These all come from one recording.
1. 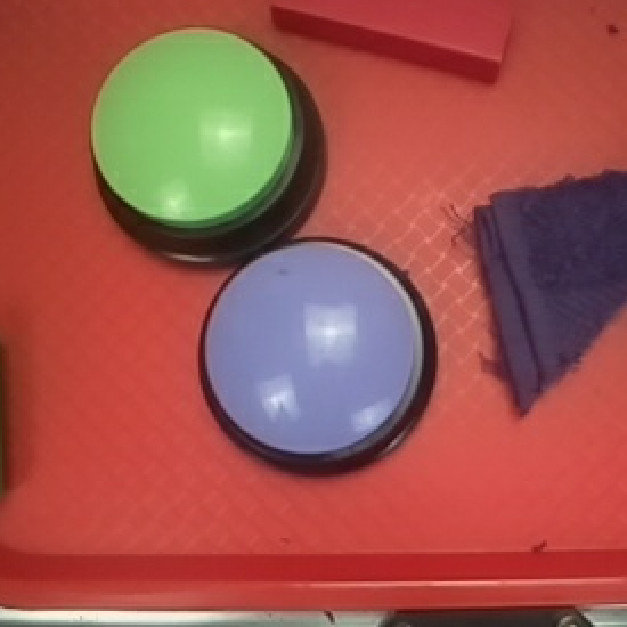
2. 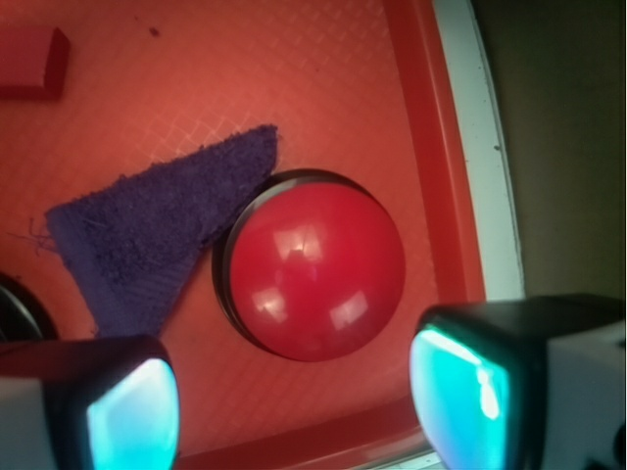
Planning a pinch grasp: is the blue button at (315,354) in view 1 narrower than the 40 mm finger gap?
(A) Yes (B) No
(B) No
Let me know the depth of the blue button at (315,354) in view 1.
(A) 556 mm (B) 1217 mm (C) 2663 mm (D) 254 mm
(D) 254 mm
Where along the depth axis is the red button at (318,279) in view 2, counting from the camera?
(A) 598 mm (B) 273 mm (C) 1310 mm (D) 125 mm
(D) 125 mm
